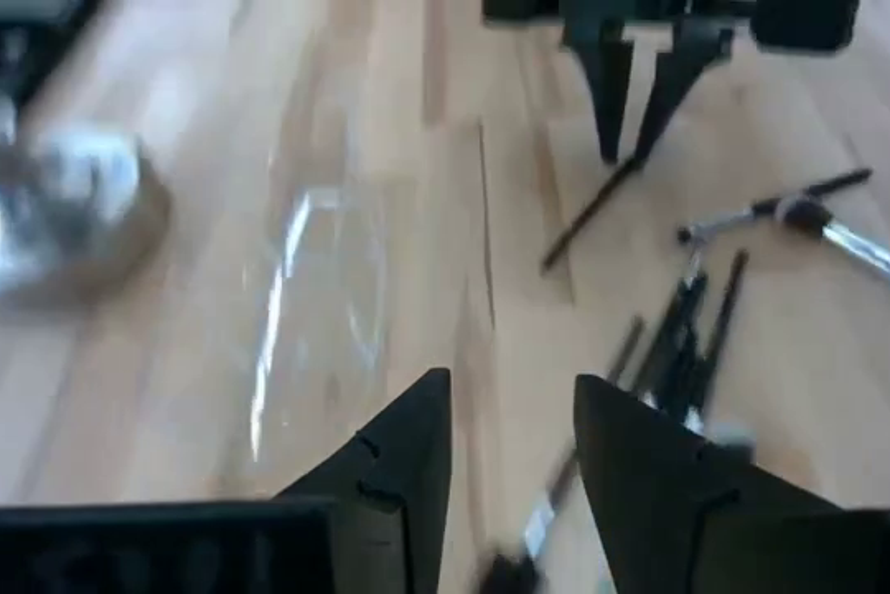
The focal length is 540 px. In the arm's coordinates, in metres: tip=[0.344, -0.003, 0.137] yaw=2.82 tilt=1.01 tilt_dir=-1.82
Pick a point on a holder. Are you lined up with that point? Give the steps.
Holder: pixel (318, 314)
Spot straight below the gripper: (535, 549)
Offset right in the picture ≈ -0.107 m
Offset up in the picture ≈ 0.119 m
Picture right, in the arm's axes = (cos(yaw), sin(yaw)) = (cos(2.82), sin(2.82)) = (-0.949, 0.316)
Picture up, in the arm's axes = (-sin(yaw), cos(yaw)) = (-0.316, -0.949)
Move = offset right · picture right + offset up · picture up = -0.107 · (-0.949, 0.316) + 0.119 · (-0.316, -0.949) = (0.064, -0.147) m
Target = tip + move = (0.344, -0.003) + (0.064, -0.147) = (0.408, -0.150) m
Length of the move = √(0.064² + (-0.147)²) = 0.160 m
Lined up (within 0.02 m)? 0.160 ≥ 0.02, so no
